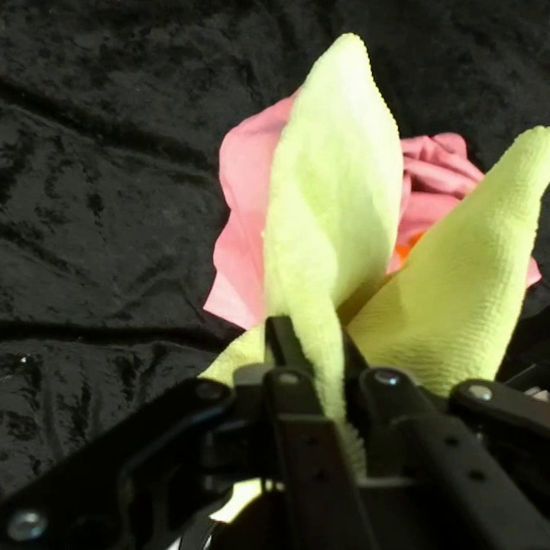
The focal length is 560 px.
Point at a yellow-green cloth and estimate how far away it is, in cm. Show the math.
Location: (430, 315)
Edges: (266, 220), (517, 316)
Size in the image = √((517 - 266)² + (316 - 220)²) = 269 px
True size ≈ 7.4 cm
Distance from the camera = focal length · true size / size in the image = 560 · 7.4 / 269 = 15.4 cm
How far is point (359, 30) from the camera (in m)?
0.330
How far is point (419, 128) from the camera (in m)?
0.349
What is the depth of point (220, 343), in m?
0.446
